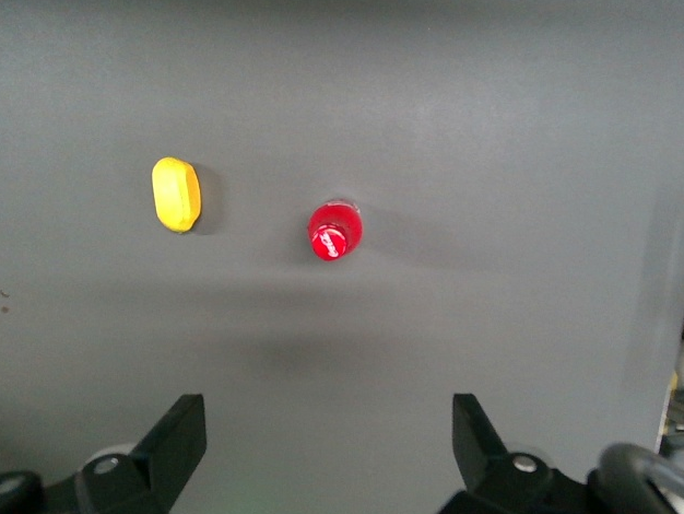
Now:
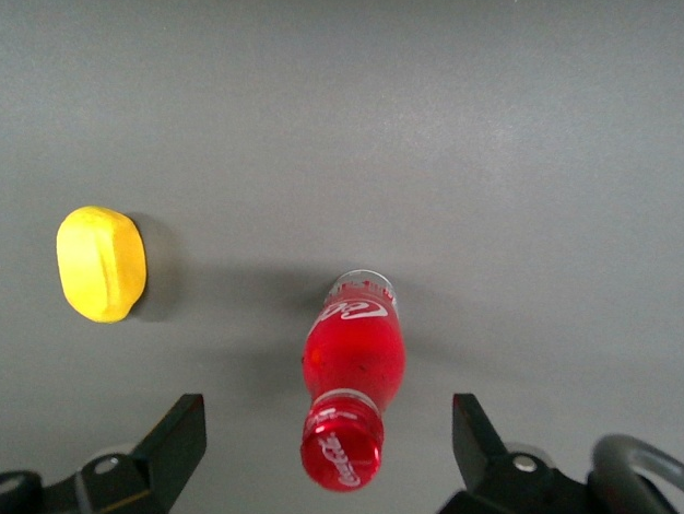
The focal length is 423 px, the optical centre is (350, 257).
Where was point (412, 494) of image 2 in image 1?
[375, 344]
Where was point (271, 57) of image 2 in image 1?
[280, 63]
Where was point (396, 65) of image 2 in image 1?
[357, 67]
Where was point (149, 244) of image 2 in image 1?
[202, 183]
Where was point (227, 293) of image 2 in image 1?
[254, 214]
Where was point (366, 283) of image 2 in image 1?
[341, 200]
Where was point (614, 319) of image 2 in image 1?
[496, 225]
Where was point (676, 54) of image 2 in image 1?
[524, 61]
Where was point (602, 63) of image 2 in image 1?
[481, 67]
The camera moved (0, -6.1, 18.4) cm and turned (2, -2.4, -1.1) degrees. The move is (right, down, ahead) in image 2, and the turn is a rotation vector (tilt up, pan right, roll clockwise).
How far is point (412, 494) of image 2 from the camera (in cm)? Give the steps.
Match in image 1: (375, 344)
Lens distortion: small
Corrected for the turn = (375, 344) rotated by (-2, 2.4, 1.1) degrees = (391, 360)
Disparity in y = 360 - 494 = -134 px
Pixels from centre = 360 - 257 = 103 px
Depth = (focal length * move down - pixels from centre * move ahead) / disparity = (423 * (-6.1) - 103 * 18.4) / (-134) = (-2580.3 - 1895.2) / (-134) = -4475.5 / (-134) = 33.4 cm
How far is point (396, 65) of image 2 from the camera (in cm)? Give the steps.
Match in image 1: (357, 67)
Lens distortion: small
Corrected for the turn = (357, 67) rotated by (-2, 2.4, 1.1) degrees = (378, 85)
Disparity in y = 85 - 65 = 20 px
Pixels from centre = 85 - 257 = -172 px
Depth = (focal length * move down - pixels from centre * move ahead) / disparity = (423 * (-6.1) - (-172) * 18.4) / 20 = (-2580.3 - (-3164.8)) / 20 = 584.5 / 20 = 29.2 cm
